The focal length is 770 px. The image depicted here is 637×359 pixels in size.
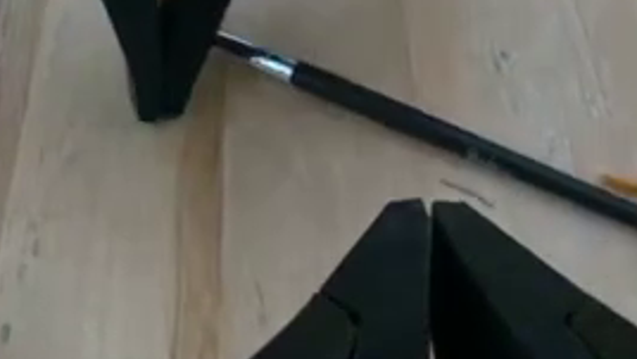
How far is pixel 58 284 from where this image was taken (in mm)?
164

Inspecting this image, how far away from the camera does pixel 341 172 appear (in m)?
0.176

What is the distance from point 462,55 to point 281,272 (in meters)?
0.072

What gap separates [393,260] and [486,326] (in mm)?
14

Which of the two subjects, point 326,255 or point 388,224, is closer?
point 388,224

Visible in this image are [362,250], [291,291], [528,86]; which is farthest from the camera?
[528,86]

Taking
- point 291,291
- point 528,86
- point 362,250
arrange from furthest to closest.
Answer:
1. point 528,86
2. point 291,291
3. point 362,250

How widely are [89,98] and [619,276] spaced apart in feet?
0.416

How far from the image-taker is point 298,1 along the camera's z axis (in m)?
0.198

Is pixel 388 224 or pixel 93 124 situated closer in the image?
pixel 388 224

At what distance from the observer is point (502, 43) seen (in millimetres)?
192

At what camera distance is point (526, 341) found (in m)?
0.067

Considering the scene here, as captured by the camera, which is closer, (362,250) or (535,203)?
(362,250)

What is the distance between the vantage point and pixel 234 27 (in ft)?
0.638

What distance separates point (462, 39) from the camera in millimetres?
193

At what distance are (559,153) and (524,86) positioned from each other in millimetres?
20

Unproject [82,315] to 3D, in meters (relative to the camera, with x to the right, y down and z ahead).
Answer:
(-0.047, 0.027, 0.161)

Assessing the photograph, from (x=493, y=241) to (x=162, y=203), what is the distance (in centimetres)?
9.9

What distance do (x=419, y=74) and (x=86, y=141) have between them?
80 mm

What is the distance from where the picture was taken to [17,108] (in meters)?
0.183

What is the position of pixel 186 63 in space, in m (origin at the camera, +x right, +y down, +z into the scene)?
(-0.029, -0.026, 0.172)

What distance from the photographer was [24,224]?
16.9 cm

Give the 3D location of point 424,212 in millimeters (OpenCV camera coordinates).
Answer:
(14, 4, 102)
